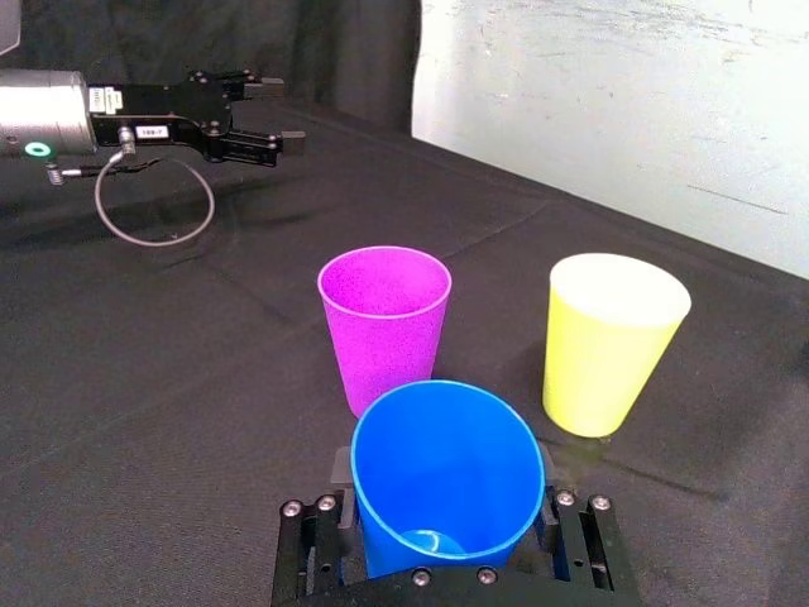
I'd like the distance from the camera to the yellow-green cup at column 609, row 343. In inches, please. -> 8.6 inches
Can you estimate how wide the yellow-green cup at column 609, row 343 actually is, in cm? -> 5.6 centimeters
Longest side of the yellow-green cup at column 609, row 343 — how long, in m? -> 0.094 meters
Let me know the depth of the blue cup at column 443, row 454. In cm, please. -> 18.2 centimeters
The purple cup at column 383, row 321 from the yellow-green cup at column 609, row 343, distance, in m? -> 0.099 meters
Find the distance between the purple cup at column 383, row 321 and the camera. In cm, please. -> 21.2 centimeters
